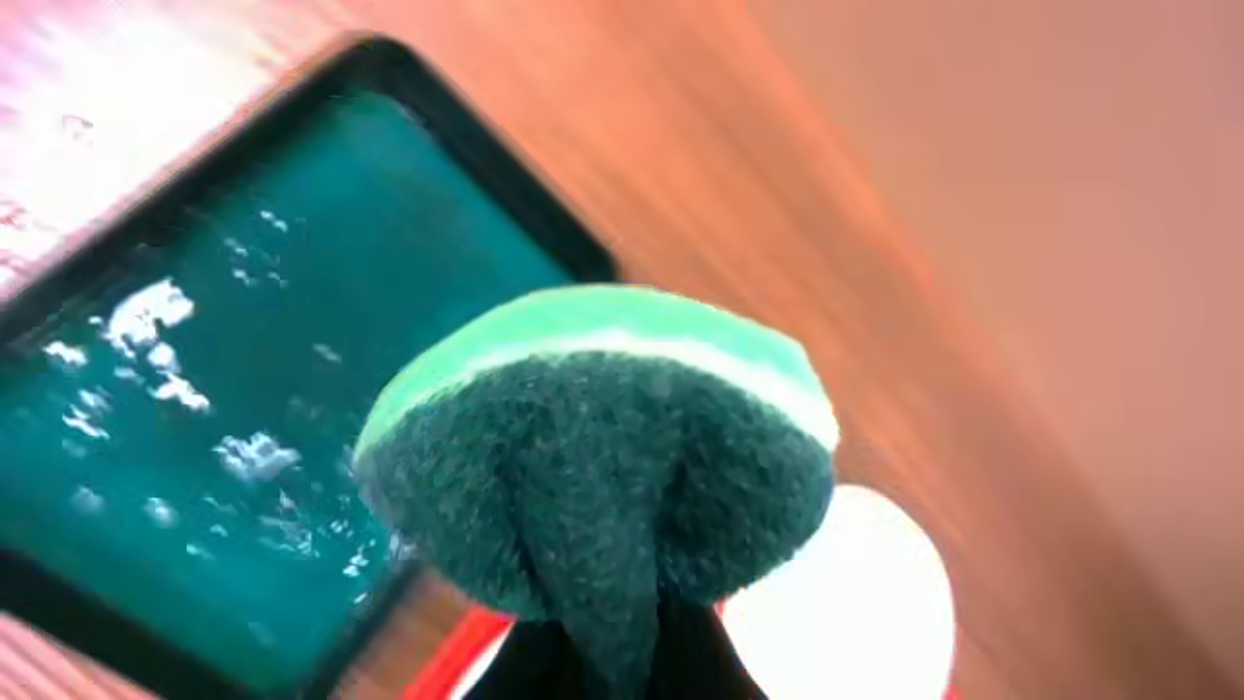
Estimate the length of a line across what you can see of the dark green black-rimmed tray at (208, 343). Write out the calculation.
True span ~ 29.6 cm
Edge pixels: (70, 644), (448, 87)
Span in the image = sqrt((448 - 70)**2 + (644 - 87)**2) = 673 px
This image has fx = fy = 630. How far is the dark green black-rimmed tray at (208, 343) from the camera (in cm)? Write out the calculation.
Distance = focal length * true span / span in the image = 630 * 29.6 / 673 = 27.7 cm
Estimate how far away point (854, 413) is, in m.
0.458
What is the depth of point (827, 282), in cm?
46.2
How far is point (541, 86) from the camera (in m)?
0.371
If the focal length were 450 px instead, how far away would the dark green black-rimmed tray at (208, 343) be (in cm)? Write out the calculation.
Distance = focal length * true span / span in the image = 450 * 29.6 / 673 = 19.8 cm
